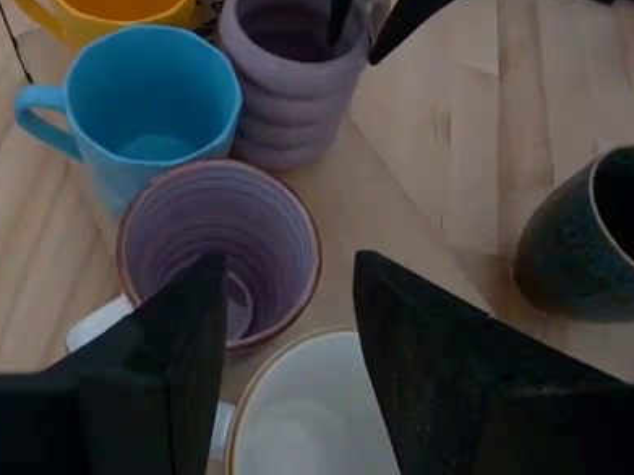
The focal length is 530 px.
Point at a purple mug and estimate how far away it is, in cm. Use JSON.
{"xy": [297, 72], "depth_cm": 28.2}
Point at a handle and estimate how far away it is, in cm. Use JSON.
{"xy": [38, 96], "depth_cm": 27.1}
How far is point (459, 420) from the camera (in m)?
0.065
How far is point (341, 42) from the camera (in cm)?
30.5
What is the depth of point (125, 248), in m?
0.221
